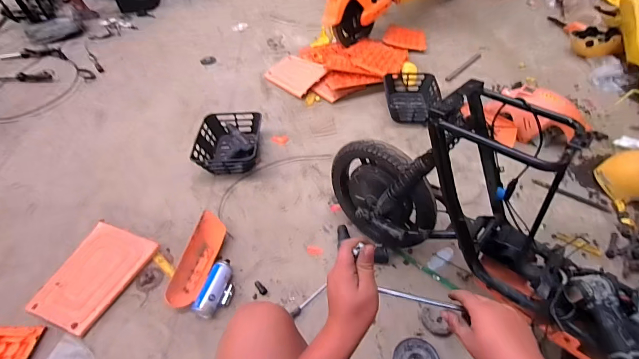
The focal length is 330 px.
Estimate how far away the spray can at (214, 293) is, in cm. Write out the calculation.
Edge pixels: (229, 262), (200, 317)
Physical span: about 19.7 cm
Apparent span = sqrt((229 - 200)^2 + (317 - 262)^2) = 62 px
Distance from the camera = focal length * physical span / apparent span = 330 * 19.7 / 62 = 104.9 cm
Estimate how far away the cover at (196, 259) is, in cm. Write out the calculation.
Edge pixels: (218, 217), (174, 308)
Physical span: about 33.9 cm
Apparent span = sqrt((218 - 174)^2 + (308 - 217)^2) = 101 px
Distance from the camera = focal length * physical span / apparent span = 330 * 33.9 / 101 = 110.8 cm
